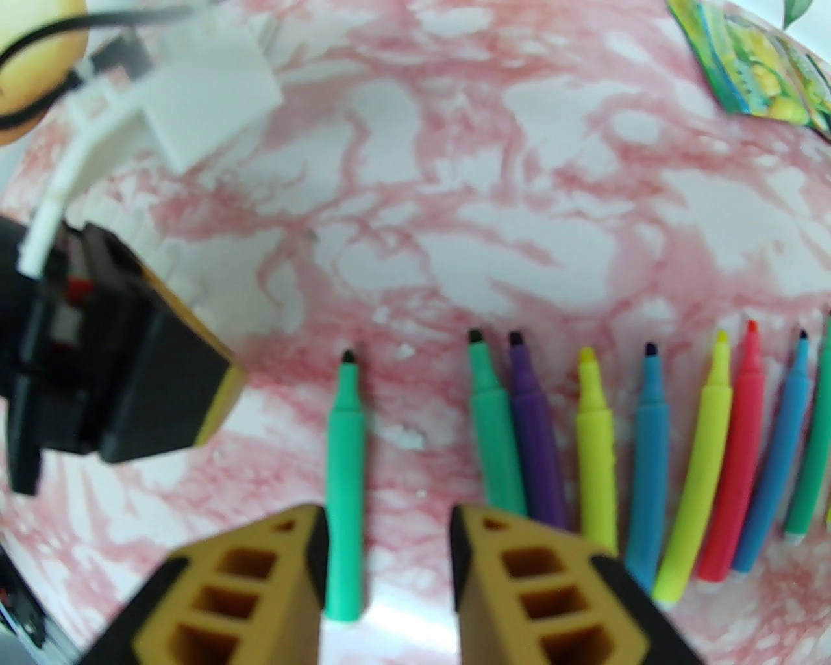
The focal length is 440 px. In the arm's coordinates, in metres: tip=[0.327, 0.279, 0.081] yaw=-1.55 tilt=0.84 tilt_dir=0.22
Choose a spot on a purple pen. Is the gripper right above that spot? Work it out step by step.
Purple pen: at (529, 402)
Where the gripper would land: (438, 500)
Error right in the picture ~ 0.037 m
Error up in the picture ~ 0.036 m
Picture right, in the arm's axes = (cos(yaw), sin(yaw)) = (cos(-1.55), sin(-1.55)) = (0.021, -1.000)
Picture up, in the arm's axes = (-sin(yaw), cos(yaw)) = (1.000, 0.021)
Move = error right * picture right + error up * picture up = 0.037 * (0.021, -1.000) + 0.036 * (1.000, 0.021) = (0.037, -0.036) m
New position = tip + move = (0.327, 0.279) + (0.037, -0.036) = (0.364, 0.243) m
Distance to move = sqrt(0.037**2 + (-0.036)**2) = 0.052 m
Lined up (within 0.02 m)? 0.052 >= 0.02, so no
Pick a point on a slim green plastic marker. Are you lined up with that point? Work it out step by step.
Slim green plastic marker: at (489, 402)
Where the gripper would land: (438, 500)
Error right in the picture ~ 0.021 m
Error up in the picture ~ 0.038 m
Picture right, in the arm's axes = (cos(yaw), sin(yaw)) = (cos(-1.55), sin(-1.55)) = (0.021, -1.000)
Picture up, in the arm's axes = (-sin(yaw), cos(yaw)) = (1.000, 0.021)
Move = error right * picture right + error up * picture up = 0.021 * (0.021, -1.000) + 0.038 * (1.000, 0.021) = (0.038, -0.020) m
New position = tip + move = (0.327, 0.279) + (0.038, -0.020) = (0.365, 0.259) m
Distance to move = sqrt(0.038**2 + (-0.020)**2) = 0.043 m
Lined up (within 0.02 m)? 0.043 >= 0.02, so no
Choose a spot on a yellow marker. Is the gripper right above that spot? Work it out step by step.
Yellow marker: at (717, 393)
Where the gripper would land: (438, 500)
Error right in the picture ~ 0.120 m
Error up in the picture ~ 0.031 m
Picture right, in the arm's axes = (cos(yaw), sin(yaw)) = (cos(-1.55), sin(-1.55)) = (0.021, -1.000)
Picture up, in the arm's axes = (-sin(yaw), cos(yaw)) = (1.000, 0.021)
Move = error right * picture right + error up * picture up = 0.120 * (0.021, -1.000) + 0.031 * (1.000, 0.021) = (0.034, -0.119) m
New position = tip + move = (0.327, 0.279) + (0.034, -0.119) = (0.361, 0.160) m
Distance to move = sqrt(0.034**2 + (-0.119)**2) = 0.124 m
Lined up (within 0.02 m)? 0.124 >= 0.02, so no
